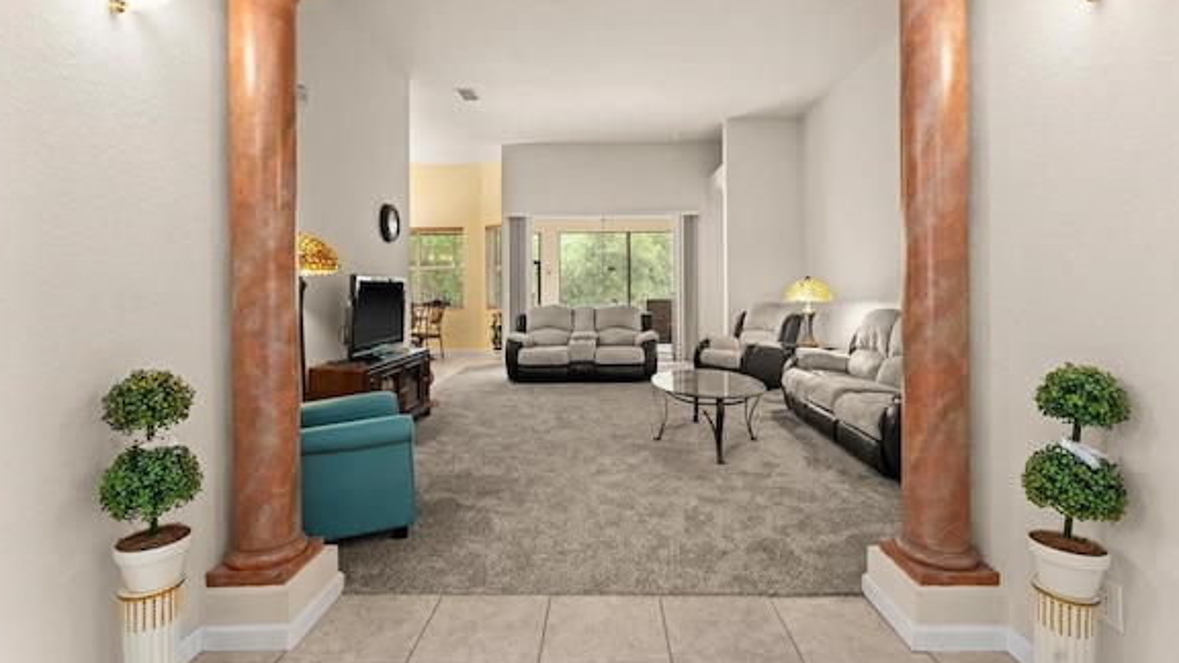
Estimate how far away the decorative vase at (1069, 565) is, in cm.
145.9
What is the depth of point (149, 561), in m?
1.494
